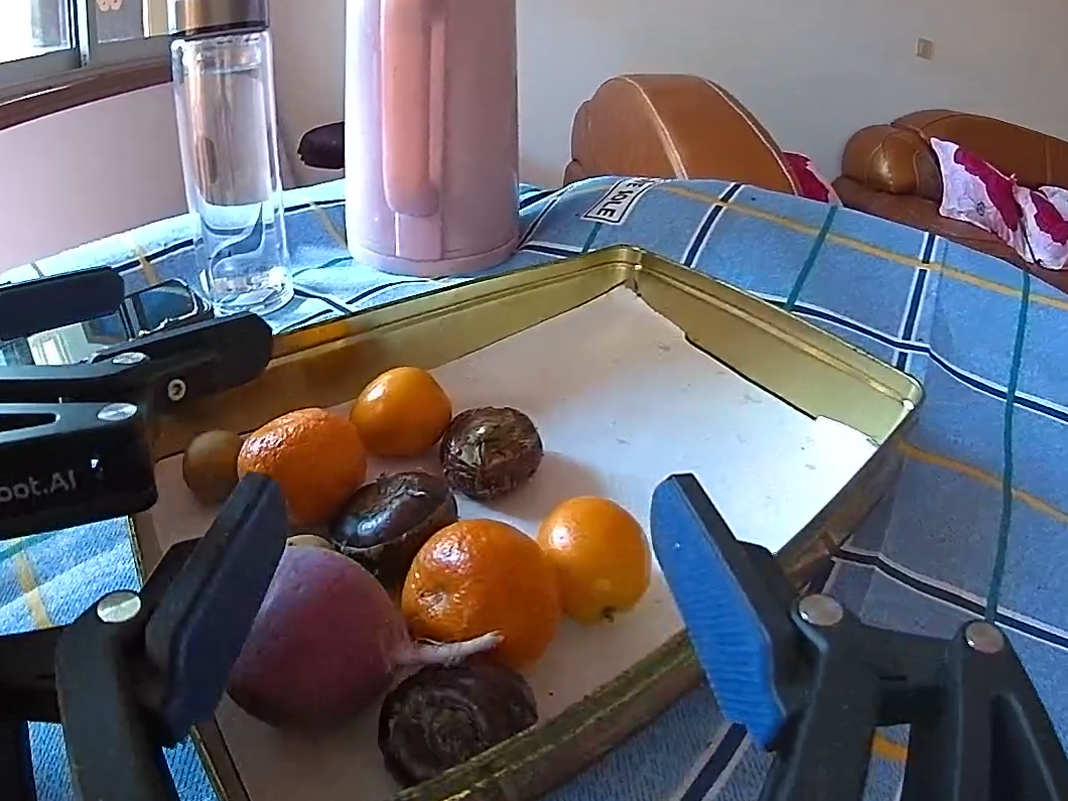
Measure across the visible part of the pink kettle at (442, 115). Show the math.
Real span ≈ 12.3 cm
Opposite edges: (346, 117), (517, 115)
Span in pixels = √((517 - 346)² + (117 - 115)²) = 171 px
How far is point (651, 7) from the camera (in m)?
2.136
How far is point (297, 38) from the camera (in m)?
2.326
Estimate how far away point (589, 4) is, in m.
2.163
